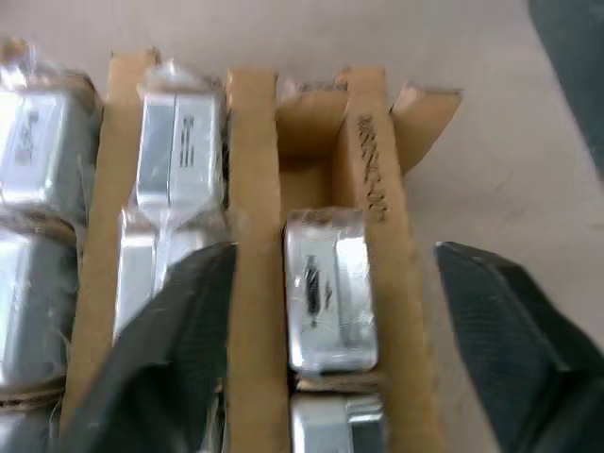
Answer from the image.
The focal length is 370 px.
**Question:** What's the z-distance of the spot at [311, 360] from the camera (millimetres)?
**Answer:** approximately 91 millimetres

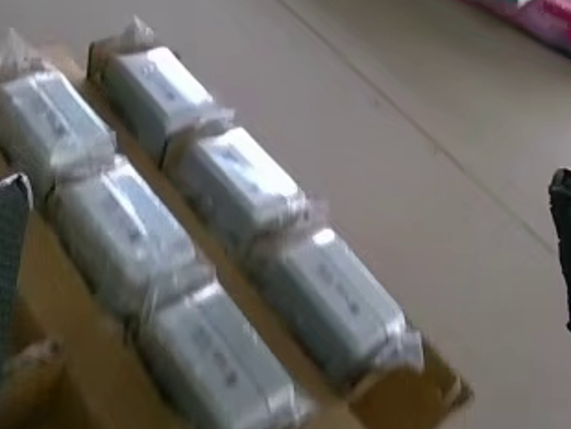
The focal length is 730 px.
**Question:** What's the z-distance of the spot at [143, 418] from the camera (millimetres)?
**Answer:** approximately 188 millimetres

